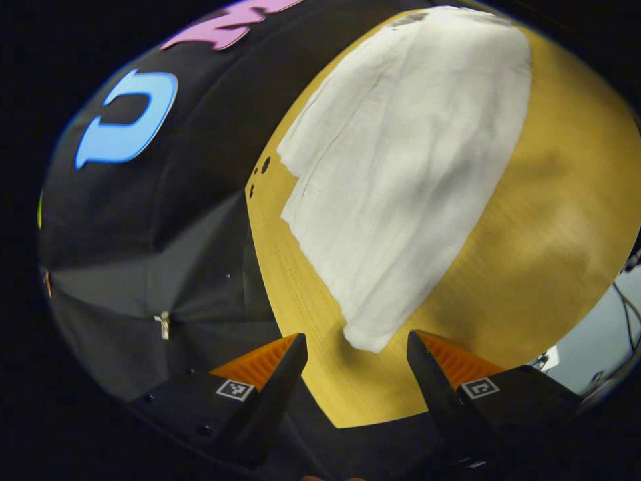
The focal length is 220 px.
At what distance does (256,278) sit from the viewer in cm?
73.4

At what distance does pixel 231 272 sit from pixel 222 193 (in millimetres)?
309

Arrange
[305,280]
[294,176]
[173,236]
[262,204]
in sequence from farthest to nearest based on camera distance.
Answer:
[173,236] → [262,204] → [294,176] → [305,280]

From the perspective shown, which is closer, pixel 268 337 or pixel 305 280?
pixel 305 280

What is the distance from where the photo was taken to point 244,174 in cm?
67.3

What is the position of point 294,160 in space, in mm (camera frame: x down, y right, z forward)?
(-175, -56, 389)

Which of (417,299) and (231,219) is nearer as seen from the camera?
(417,299)

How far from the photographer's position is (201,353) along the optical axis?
55.2cm

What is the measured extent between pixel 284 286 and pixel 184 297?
1.754ft

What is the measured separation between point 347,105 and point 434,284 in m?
0.324

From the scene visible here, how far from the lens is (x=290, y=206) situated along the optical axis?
325mm

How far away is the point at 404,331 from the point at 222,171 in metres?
0.688

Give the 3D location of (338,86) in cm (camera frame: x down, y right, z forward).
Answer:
(-35.5, 1.9, 32.7)

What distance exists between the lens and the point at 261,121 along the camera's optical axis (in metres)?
0.555

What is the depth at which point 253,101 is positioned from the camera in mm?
482

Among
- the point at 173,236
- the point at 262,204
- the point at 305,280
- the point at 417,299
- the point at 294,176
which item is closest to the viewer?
the point at 417,299

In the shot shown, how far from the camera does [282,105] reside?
548 millimetres

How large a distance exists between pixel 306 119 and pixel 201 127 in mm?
321

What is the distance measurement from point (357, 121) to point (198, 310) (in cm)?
74.7

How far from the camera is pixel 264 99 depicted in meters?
0.493

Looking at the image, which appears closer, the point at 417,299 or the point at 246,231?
the point at 417,299

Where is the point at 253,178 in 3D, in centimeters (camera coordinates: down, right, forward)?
(-22.7, -22.4, 64.6)

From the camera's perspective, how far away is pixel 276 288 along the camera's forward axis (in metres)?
0.320
